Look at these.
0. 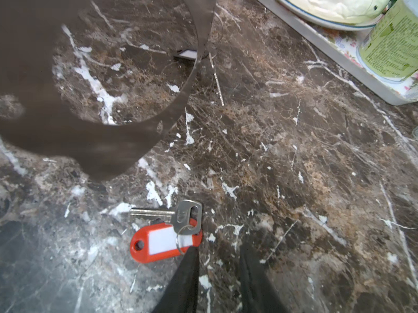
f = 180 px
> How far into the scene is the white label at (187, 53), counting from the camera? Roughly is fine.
20 centimeters
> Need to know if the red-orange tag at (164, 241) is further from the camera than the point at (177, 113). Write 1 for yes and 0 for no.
0
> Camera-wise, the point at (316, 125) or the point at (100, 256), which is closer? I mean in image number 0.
the point at (100, 256)
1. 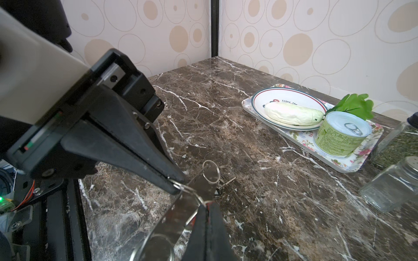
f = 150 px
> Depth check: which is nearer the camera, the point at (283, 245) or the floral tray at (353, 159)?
the point at (283, 245)
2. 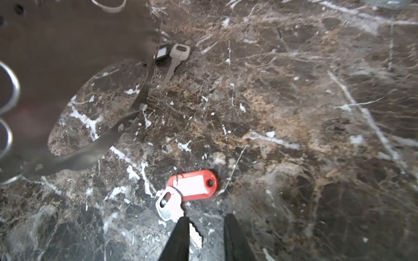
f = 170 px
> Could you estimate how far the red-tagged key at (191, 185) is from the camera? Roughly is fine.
15 centimeters
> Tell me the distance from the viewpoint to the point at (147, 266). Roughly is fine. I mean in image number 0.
12 centimeters
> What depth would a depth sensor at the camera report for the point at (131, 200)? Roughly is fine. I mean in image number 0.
14 centimeters
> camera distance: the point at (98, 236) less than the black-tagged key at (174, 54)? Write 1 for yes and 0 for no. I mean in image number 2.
1
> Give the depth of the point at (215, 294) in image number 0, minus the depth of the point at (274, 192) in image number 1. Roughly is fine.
-15 centimeters
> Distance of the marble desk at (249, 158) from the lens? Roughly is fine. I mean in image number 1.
32 centimeters
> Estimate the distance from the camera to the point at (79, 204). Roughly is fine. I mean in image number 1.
26 centimeters
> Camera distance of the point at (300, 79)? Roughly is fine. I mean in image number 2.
16 centimeters
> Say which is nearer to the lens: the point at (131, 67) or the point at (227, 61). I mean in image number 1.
the point at (131, 67)
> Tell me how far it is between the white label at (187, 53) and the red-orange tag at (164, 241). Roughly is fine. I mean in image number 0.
18 centimeters
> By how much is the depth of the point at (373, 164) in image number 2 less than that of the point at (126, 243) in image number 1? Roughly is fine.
9 centimeters
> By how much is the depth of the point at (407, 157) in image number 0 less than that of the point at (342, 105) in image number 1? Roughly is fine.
15 centimeters
